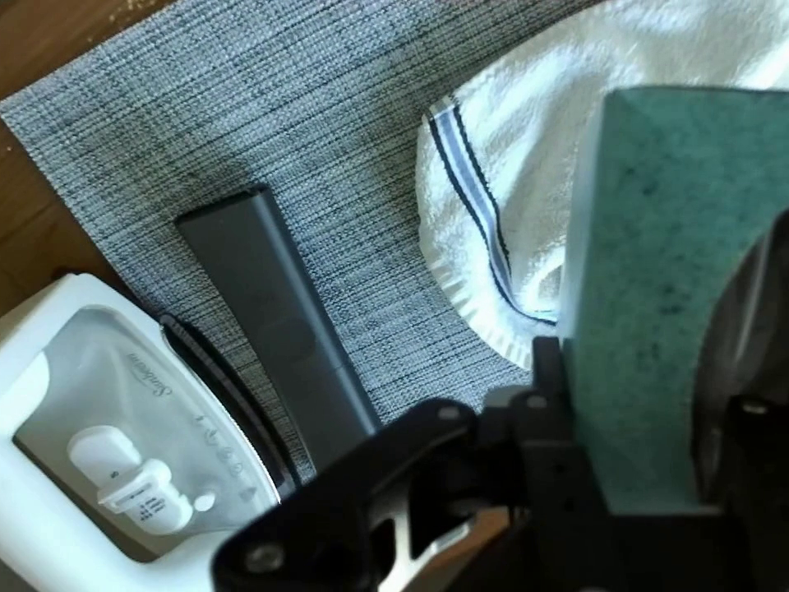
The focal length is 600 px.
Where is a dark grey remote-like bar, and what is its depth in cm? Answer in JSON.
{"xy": [237, 235], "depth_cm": 31.5}
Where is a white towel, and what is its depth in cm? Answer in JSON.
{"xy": [500, 132], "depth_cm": 31.2}
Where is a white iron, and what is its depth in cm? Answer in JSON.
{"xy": [91, 465], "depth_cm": 32.5}
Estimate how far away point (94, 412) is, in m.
0.32
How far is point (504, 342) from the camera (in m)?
0.34
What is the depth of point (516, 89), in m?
0.30
